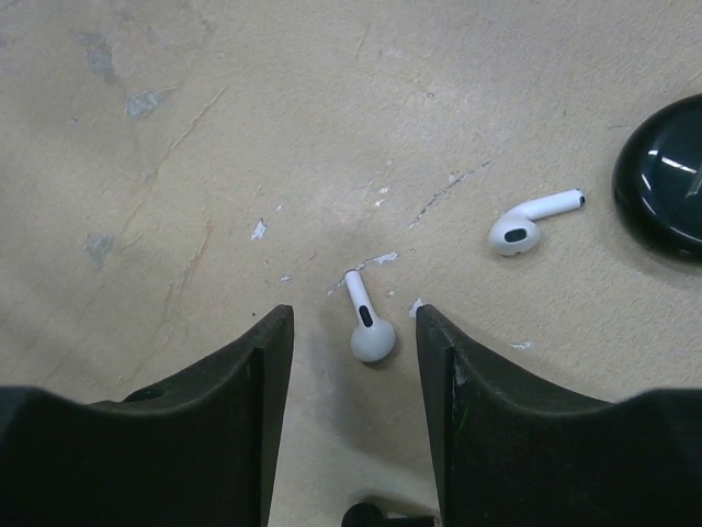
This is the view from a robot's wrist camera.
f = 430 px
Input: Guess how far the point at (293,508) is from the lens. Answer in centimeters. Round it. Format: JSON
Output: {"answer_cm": 16}
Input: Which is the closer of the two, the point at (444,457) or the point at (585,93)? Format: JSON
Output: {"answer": "point at (444,457)"}
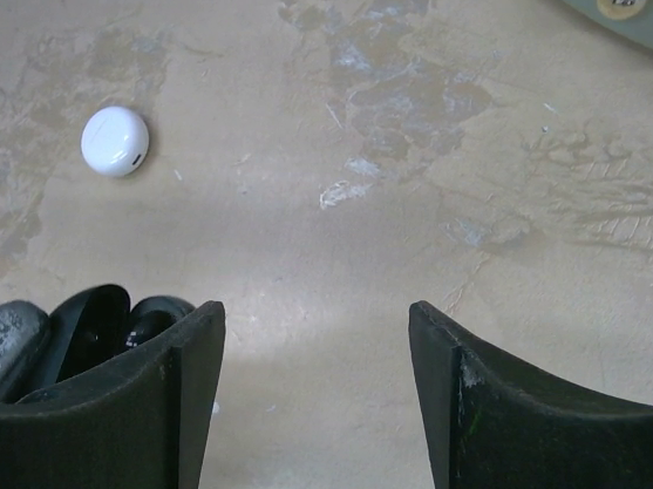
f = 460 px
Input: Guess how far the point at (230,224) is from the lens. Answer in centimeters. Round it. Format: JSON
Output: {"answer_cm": 30}
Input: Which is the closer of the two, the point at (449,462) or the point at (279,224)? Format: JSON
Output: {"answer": "point at (449,462)"}
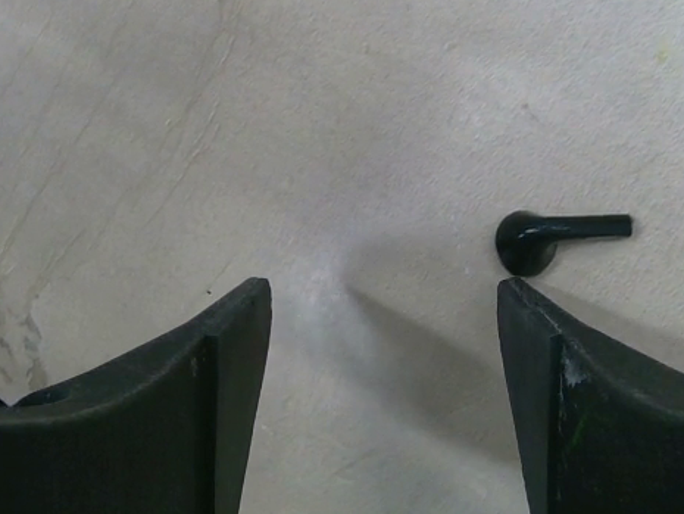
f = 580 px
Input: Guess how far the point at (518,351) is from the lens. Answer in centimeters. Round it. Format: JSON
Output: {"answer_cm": 13}
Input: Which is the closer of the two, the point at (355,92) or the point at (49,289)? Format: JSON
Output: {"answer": "point at (355,92)"}
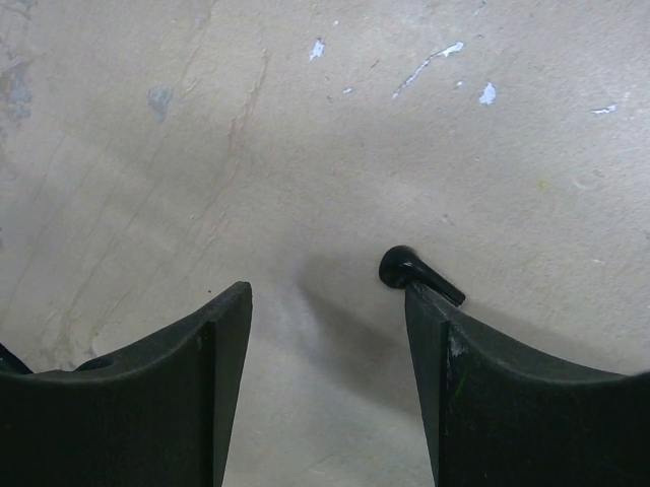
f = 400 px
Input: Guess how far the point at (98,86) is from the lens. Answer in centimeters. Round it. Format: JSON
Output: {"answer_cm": 21}
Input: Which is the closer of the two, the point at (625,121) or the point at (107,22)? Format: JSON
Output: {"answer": "point at (625,121)"}
